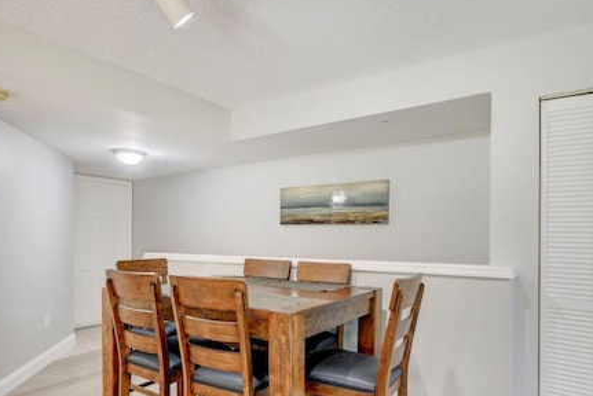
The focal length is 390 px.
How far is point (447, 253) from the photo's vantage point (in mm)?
3328

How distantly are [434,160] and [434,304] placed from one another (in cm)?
146

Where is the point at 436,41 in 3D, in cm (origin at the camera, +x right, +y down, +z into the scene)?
(84, -93, 243)

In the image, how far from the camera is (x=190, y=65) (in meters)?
2.72

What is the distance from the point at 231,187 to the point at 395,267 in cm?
271

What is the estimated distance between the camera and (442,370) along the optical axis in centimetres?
236

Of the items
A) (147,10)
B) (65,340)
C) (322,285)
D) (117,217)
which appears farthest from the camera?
(117,217)

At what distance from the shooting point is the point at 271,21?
2206mm

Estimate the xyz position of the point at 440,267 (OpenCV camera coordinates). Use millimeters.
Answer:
(882, 430, 2395)

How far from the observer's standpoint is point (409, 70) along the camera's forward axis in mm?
2769

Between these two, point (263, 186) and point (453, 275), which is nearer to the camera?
point (453, 275)

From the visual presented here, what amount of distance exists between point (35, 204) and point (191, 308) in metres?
2.62

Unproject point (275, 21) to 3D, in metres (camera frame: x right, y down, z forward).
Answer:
(-0.12, -0.97, 2.21)

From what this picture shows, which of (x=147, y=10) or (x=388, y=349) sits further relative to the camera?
(x=147, y=10)

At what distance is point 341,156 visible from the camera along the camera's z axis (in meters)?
3.95

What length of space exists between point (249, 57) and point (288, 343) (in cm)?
187

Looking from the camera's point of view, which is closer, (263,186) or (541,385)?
(541,385)

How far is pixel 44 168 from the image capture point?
3.69 m

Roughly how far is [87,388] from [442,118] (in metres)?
3.47

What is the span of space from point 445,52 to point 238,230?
9.73ft

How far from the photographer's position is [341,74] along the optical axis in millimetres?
2902

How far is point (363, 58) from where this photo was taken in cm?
264

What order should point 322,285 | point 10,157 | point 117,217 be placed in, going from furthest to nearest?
point 117,217 > point 10,157 > point 322,285
